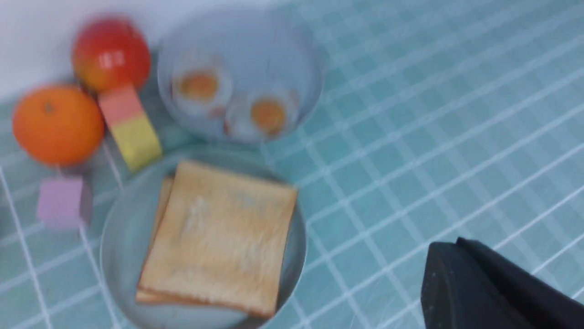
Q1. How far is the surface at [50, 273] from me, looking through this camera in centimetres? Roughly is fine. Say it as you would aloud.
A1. Thirty-seven centimetres.

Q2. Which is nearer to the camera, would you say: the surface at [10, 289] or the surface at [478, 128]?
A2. The surface at [10, 289].

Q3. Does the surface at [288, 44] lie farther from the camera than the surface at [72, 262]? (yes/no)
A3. Yes.

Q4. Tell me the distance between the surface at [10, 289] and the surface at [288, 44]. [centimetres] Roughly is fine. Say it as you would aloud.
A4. Forty centimetres.

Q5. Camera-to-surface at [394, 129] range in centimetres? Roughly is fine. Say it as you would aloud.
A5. Fifty centimetres.

